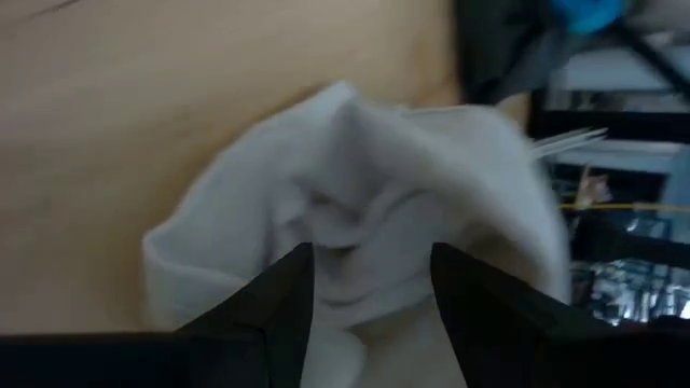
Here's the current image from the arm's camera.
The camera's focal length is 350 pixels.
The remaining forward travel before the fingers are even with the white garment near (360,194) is 5.2 cm.
